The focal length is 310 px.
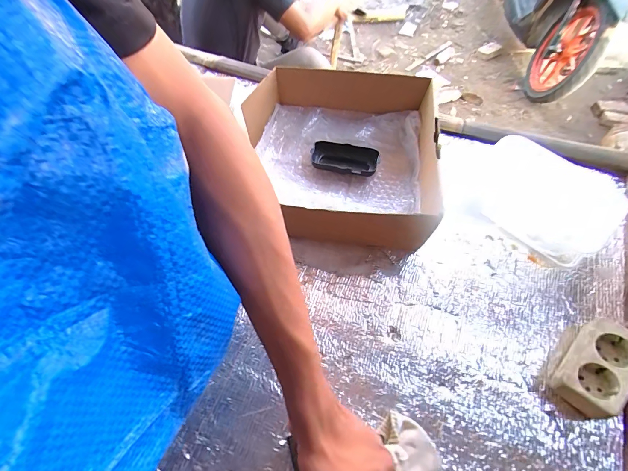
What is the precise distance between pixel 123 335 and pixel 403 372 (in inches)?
13.25

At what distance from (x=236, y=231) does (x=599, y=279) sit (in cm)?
50.7

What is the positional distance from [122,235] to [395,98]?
0.50 m

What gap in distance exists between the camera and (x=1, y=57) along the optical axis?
93mm

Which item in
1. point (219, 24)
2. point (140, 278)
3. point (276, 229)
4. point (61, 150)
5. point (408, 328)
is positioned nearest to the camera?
point (61, 150)

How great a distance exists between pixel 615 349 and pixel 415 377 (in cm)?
23.4

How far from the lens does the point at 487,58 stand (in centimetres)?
188.9

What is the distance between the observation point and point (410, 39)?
2.12 metres

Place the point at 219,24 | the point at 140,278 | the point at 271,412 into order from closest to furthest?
the point at 140,278
the point at 271,412
the point at 219,24

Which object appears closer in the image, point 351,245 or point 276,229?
point 276,229

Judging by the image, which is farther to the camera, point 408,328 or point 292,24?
point 292,24

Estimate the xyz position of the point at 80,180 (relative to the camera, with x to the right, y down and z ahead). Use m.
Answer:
(-0.091, -0.022, 0.122)

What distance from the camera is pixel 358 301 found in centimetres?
43.7

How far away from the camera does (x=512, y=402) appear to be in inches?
14.91

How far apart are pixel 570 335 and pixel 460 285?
14.3 centimetres

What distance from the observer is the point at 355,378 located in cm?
39.5

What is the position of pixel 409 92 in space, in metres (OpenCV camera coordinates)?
(0.154, -0.231, 0.502)

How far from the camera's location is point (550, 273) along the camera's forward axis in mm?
446

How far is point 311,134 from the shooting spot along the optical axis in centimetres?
55.7

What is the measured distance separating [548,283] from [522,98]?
1.75 metres

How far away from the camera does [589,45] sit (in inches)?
56.09

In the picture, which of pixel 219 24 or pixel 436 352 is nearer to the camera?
pixel 436 352

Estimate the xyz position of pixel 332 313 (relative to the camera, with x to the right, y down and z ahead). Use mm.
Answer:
(25, 109, 431)
